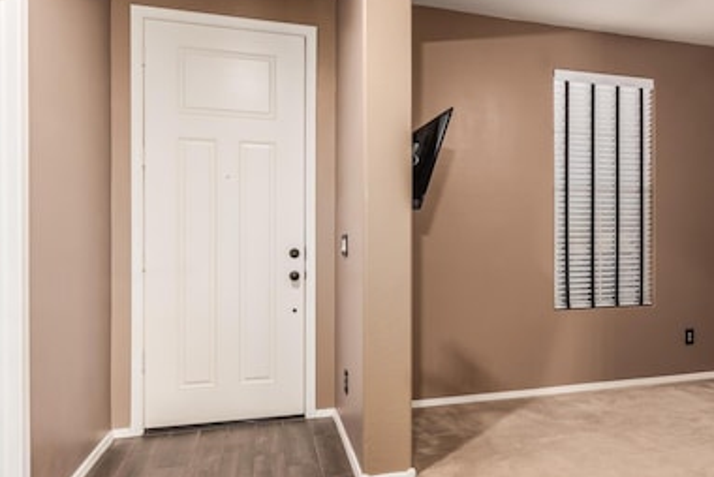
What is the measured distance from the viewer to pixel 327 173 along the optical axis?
12.0 ft

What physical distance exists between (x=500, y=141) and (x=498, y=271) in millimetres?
977

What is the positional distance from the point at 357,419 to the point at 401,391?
29cm

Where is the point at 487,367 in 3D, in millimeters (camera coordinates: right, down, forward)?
(988, 965, 3831)

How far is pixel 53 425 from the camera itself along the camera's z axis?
2537mm

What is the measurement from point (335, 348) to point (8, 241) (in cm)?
192

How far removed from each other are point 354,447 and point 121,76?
2.58 metres

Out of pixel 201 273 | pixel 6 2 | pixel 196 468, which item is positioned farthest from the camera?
pixel 201 273

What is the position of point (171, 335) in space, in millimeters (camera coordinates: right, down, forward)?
(-1101, 603, 3510)

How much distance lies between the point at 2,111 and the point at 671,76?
14.6 ft

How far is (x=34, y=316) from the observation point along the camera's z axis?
7.78ft

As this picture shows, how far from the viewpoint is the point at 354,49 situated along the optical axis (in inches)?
112

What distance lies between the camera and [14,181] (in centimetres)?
222

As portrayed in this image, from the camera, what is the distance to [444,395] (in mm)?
3784

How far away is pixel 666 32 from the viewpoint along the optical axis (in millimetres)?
3959

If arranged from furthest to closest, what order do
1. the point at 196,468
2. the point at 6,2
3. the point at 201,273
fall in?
the point at 201,273 > the point at 196,468 > the point at 6,2

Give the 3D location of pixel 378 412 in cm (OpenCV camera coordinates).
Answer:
(12, 84, 255)

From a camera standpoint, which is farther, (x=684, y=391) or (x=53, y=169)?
(x=684, y=391)

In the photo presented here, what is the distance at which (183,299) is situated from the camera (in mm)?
3523

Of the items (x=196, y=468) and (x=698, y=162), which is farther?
(x=698, y=162)

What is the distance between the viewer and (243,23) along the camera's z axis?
3.59m

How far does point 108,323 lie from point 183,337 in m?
0.41

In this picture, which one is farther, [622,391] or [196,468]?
[622,391]
